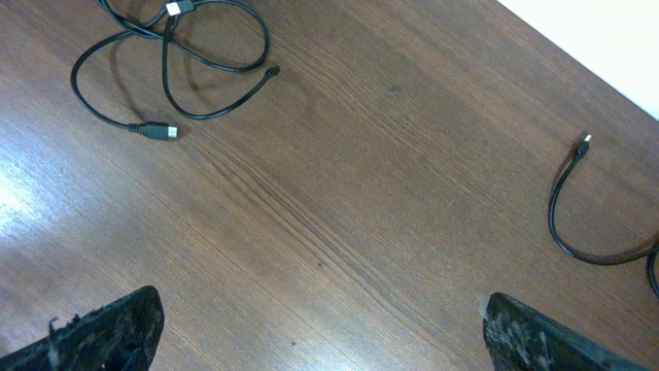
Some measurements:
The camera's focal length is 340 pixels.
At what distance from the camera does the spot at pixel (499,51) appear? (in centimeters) 45.0 cm
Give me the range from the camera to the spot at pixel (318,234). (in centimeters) 40.8 cm
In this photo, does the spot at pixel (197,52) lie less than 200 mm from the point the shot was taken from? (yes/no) No
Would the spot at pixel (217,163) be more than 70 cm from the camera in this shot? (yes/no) No
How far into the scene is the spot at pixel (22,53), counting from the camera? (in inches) 16.3 in
